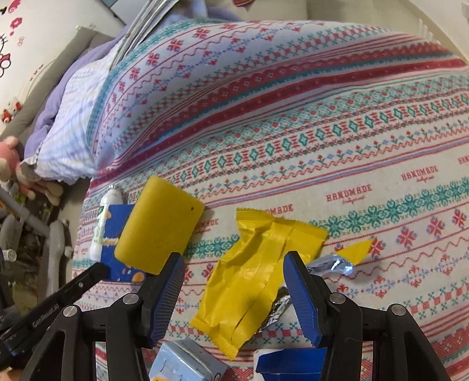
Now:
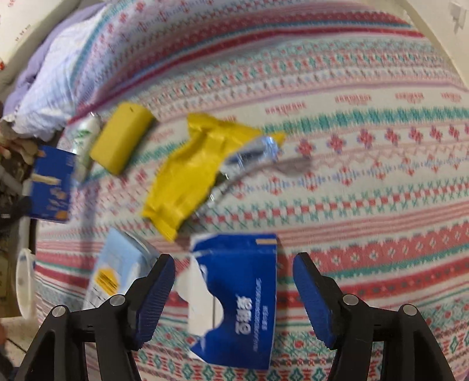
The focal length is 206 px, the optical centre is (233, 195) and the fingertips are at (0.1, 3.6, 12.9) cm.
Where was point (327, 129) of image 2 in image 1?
[396, 218]
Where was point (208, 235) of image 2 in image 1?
[272, 349]
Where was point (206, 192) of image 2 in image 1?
[269, 310]
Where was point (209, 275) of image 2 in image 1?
out of view
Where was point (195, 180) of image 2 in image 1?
[254, 293]
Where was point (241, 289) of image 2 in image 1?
out of view
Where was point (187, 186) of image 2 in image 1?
[246, 303]
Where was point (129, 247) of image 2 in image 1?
[188, 367]
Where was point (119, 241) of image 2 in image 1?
[175, 358]
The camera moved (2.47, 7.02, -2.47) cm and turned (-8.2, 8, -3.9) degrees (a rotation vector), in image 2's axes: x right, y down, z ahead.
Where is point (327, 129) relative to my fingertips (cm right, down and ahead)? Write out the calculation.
In image 1: (396, 218)
Lens distortion: too large to triangulate
Estimated depth ≈ 17.2 cm
Right of the camera ≈ 8.9 cm
Down from the camera ≈ -6.2 cm
Offset = (right, down, depth) - fingertips = (8.9, -6.2, 17.2) - (0.1, 3.6, 12.9) = (8.8, -9.8, 4.3) cm
Would closing now pinch that exact spot? no
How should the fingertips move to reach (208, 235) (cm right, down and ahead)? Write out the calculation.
In image 1: (272, 349)
Lens distortion: too large to triangulate
Estimated depth ≈ 17.0 cm
Right of the camera = (x - centre x) * depth / focal length = (208 - 233) * 17.0 / 206 = -2.1 cm
Down from the camera = (y - centre y) * depth / focal length = (235 - 195) * 17.0 / 206 = 3.3 cm
Offset = (right, down, depth) - fingertips = (-2.1, 3.3, 17.0) - (0.1, 3.6, 12.9) = (-2.2, -0.3, 4.1) cm
Would closing now pinch that exact spot? no
